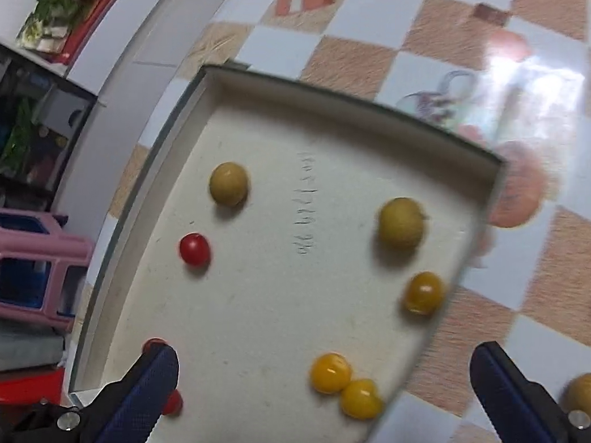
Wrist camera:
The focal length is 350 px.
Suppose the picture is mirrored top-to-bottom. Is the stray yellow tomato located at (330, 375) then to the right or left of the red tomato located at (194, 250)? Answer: right
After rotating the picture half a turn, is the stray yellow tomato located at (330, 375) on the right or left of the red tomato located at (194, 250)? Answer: left
